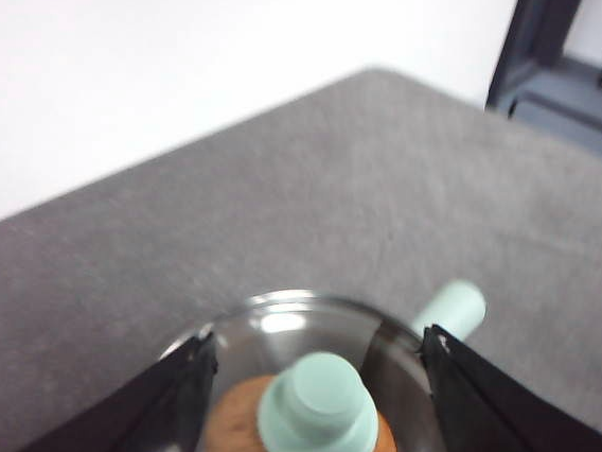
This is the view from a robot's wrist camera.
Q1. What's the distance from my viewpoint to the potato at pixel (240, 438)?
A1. Roughly 8.7 in.

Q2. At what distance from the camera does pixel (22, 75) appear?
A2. Roughly 17.8 in.

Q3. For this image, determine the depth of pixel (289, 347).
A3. Roughly 10.4 in.

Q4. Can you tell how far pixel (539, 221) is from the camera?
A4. Roughly 22.7 in.

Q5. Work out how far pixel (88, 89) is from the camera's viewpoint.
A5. Roughly 19.8 in.

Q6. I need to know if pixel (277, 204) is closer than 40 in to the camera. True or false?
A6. True.

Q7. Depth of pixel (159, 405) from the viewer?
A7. Roughly 3.5 in.

